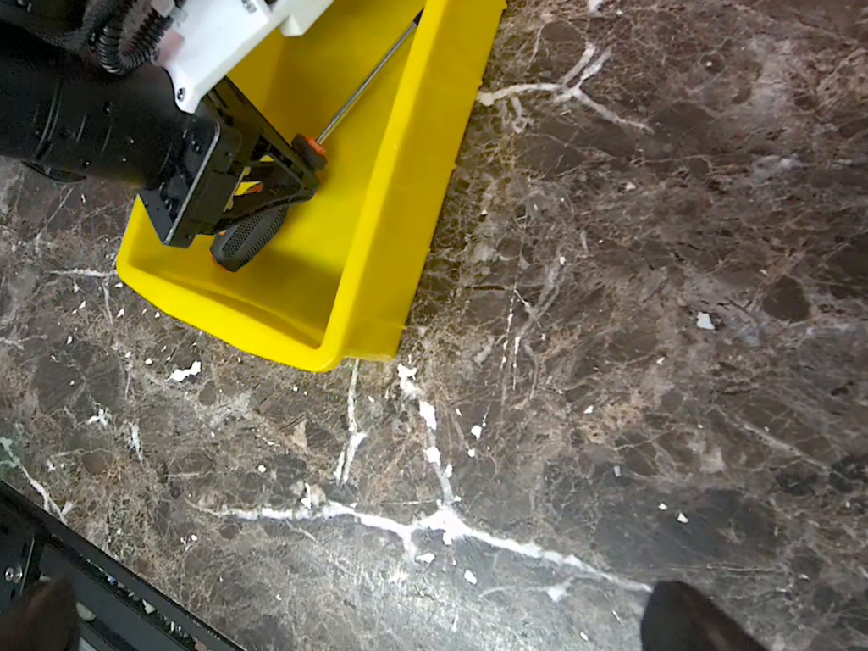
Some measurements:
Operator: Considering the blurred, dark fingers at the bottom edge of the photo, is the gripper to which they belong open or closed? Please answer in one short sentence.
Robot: The gripper is open.
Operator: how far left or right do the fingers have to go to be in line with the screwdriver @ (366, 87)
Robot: 0.5 inches right.
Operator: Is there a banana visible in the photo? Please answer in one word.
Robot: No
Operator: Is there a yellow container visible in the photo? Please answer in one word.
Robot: Yes
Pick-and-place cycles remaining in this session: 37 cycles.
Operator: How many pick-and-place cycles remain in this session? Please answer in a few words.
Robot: 37 cycles
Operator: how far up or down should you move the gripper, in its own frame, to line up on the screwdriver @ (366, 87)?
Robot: 1.1 inches up.
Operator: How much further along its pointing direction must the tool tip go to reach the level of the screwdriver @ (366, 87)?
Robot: Approx. 12.5 inches.
